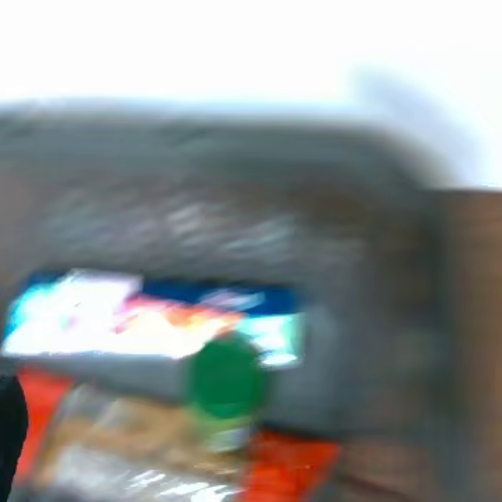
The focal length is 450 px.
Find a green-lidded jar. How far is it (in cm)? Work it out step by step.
Position in the image: (227, 375)
Edges: (190, 393), (264, 393)
Span in the image = 264 - 190 = 74 px
True span ≈ 6.0 cm
Distance from the camera = focal length × true span / span in the image = 450 × 6.0 / 74 = 36.5 cm
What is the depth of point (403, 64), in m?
0.410
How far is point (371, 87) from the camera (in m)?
0.439
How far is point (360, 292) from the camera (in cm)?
53.9
